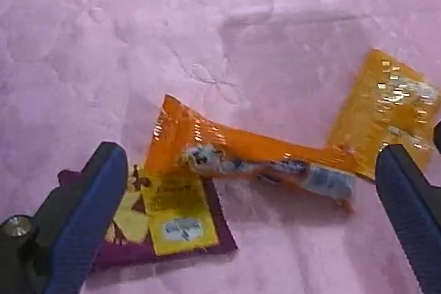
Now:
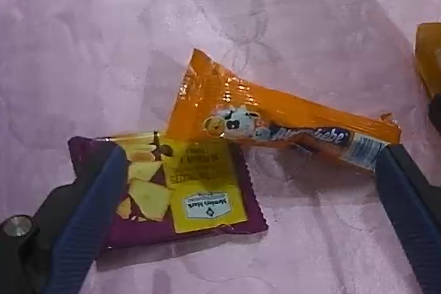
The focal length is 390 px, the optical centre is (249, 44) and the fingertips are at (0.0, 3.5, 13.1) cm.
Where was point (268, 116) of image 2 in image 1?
[232, 152]
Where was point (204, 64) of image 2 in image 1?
[174, 107]
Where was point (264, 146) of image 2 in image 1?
[231, 178]
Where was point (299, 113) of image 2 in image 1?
[261, 148]
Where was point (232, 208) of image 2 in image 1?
[205, 232]
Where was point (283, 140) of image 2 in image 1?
[247, 172]
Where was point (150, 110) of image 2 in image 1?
[129, 145]
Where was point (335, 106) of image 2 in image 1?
[293, 141]
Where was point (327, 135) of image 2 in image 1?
[285, 167]
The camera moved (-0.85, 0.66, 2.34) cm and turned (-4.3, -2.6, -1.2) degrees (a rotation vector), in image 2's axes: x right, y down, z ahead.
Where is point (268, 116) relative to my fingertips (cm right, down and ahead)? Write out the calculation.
In image 1: (232, 152)
Lens distortion: small
Without the rotation = (232, 152) rotated by (4.3, 2.6, 1.2) degrees = (248, 121)
Parallax in x = 248 - 268 = -20 px
Pixels from centre = 248 - 249 = -1 px
Depth = (focal length * move right - pixels from centre * move ahead) / parallax = (390 * (-0.85) - (-1) * 2.34) / (-20) = (-331.5 - (-2.34)) / (-20) = -329.16 / (-20) = 16.5 cm
Right of the camera = (x - centre x) * depth / focal length = (268 - 249) * 16.5 / 390 = 0.8 cm
Down from the camera = (y - centre y) * depth / focal length = (116 - 44) * 16.5 / 390 = 3.0 cm
Offset = (right, down, depth) - fingertips = (0.8, 3.0, 16.5) - (0.0, 3.5, 13.1) = (0.8, -0.5, 3.4) cm
Between the fingers? no
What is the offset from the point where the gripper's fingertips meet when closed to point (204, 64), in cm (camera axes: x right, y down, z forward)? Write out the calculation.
In image 1: (174, 107)
Lens distortion: too large to triangulate
Depth by eye: about 18.4 cm
Right of the camera = (x - centre x) * depth / focal length = (204 - 249) * 18.4 / 390 = -2.1 cm
Down from the camera = (y - centre y) * depth / focal length = (64 - 44) * 18.4 / 390 = 0.9 cm
Offset = (right, down, depth) - fingertips = (-2.1, 0.9, 18.4) - (0.0, 3.5, 13.1) = (-2.1, -2.6, 5.3) cm
Between the fingers? no
